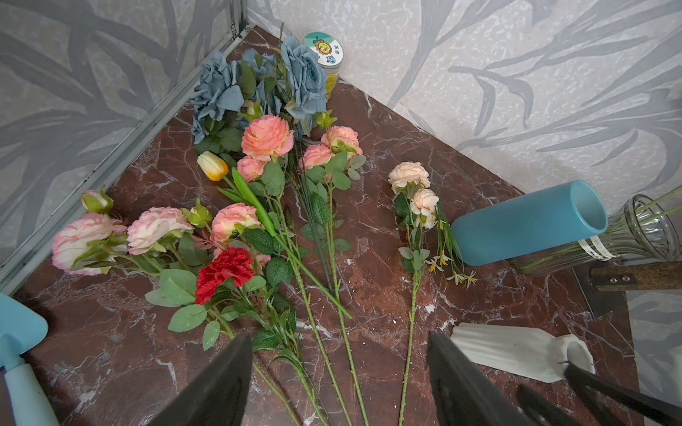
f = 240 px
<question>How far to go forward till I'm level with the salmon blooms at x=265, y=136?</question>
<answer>roughly 10.4 in</answer>
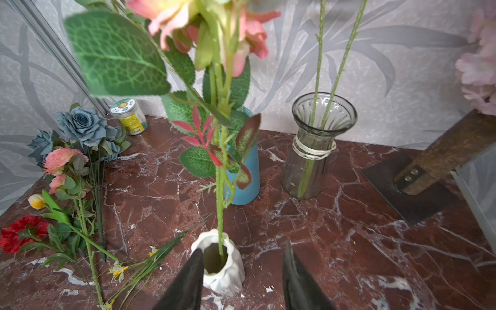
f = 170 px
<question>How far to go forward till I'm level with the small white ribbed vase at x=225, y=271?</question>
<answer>roughly 2.2 in</answer>
